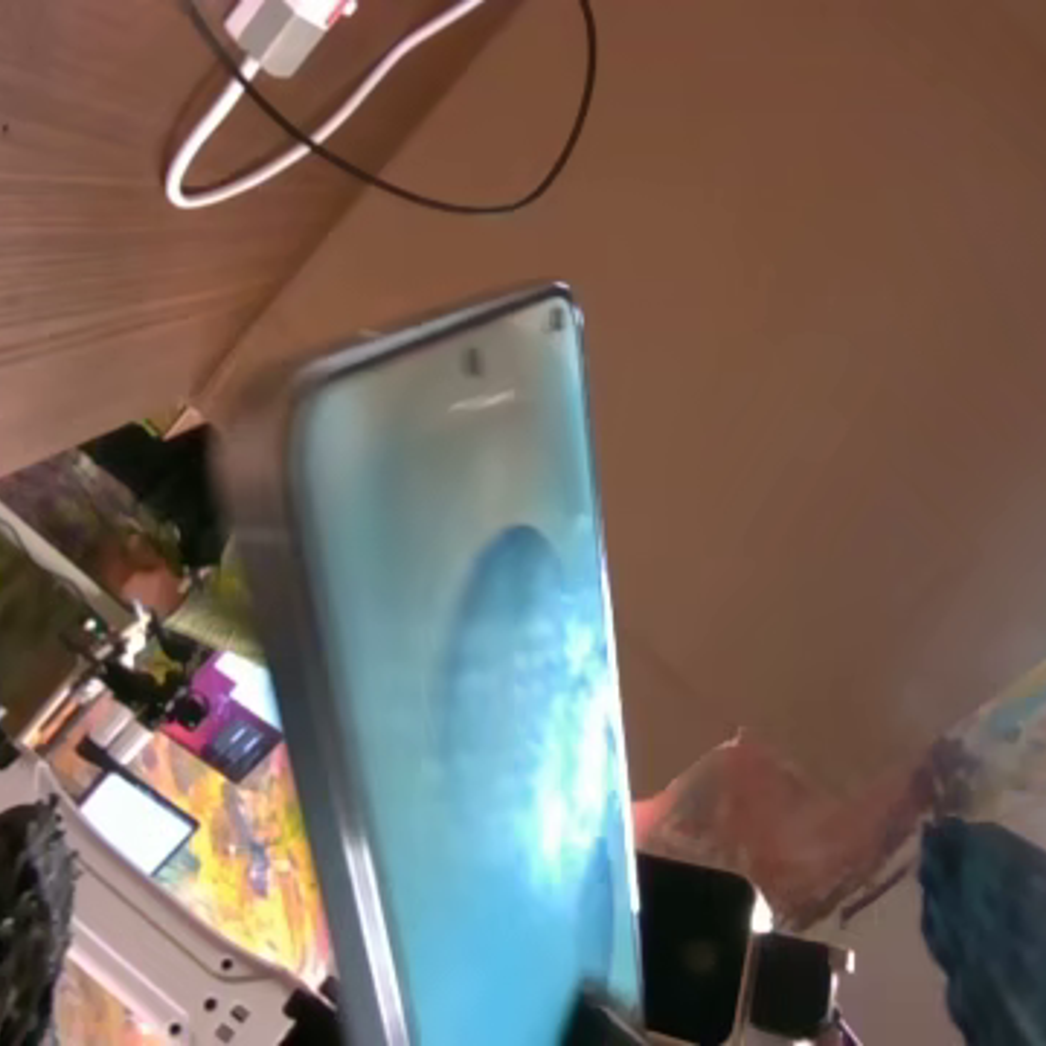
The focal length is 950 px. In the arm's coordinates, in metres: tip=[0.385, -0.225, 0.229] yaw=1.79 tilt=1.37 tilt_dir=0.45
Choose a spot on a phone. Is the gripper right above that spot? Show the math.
Phone: at (414, 483)
Spot straight below the gripper: (353, 729)
Offset right in the image ≈ 0.019 m
Offset up in the image ≈ -0.020 m (as if seen from straight overhead; perspective puts the point's pixel above the landing spot)
Image right, in the arm's axes = (cos(yaw), sin(yaw)) = (cos(1.79), sin(1.79)) = (-0.217, 0.976)
Image up, in the arm's axes = (-sin(yaw), cos(yaw)) = (-0.976, -0.217)
Move = offset right × image right + offset up × image up = 0.019 × (-0.217, 0.976) + (-0.020) × (-0.976, -0.217) = (0.015, 0.023) m
New position = tip + move = (0.385, -0.225) + (0.015, 0.023) = (0.400, -0.202) m
Distance to move = √(0.015² + 0.023²) = 0.027 m
Lined up (within 0.02 m)? 0.027 ≥ 0.02, so no
